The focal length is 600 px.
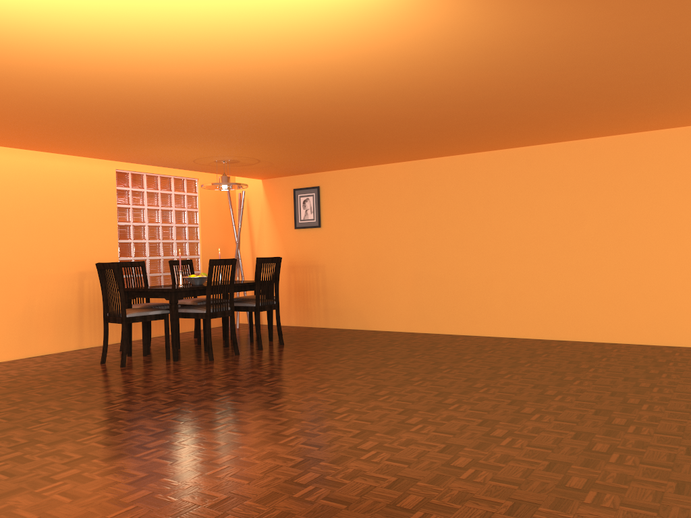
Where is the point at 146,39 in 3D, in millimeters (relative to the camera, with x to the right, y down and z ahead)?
(-815, -901, 2454)

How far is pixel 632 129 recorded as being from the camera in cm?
470

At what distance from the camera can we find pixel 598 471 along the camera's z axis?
7.06 ft

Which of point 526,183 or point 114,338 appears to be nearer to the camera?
point 526,183

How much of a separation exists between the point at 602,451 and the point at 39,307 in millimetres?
4697

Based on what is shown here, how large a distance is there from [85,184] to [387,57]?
12.8 feet

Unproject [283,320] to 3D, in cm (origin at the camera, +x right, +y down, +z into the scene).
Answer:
(-71, 71, 693)

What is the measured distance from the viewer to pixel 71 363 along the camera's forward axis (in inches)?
188

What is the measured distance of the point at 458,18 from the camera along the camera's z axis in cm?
234

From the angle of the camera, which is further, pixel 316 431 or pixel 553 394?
pixel 553 394

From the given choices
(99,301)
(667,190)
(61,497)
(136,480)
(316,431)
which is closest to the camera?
(61,497)

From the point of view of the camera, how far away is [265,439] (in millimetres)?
2645

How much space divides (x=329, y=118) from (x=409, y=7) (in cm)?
180

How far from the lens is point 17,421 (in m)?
3.07

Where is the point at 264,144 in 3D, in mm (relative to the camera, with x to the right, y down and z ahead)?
(-658, -926, 4846)

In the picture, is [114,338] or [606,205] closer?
[606,205]

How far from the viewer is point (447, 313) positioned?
19.0ft

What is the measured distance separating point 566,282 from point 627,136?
51.1 inches

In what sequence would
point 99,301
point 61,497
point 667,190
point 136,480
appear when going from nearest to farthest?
point 61,497
point 136,480
point 667,190
point 99,301

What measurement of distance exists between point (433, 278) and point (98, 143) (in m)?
3.22

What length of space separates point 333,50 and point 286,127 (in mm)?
1614

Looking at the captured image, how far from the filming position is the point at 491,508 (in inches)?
73.5

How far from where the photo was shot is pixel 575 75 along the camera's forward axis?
3156 millimetres
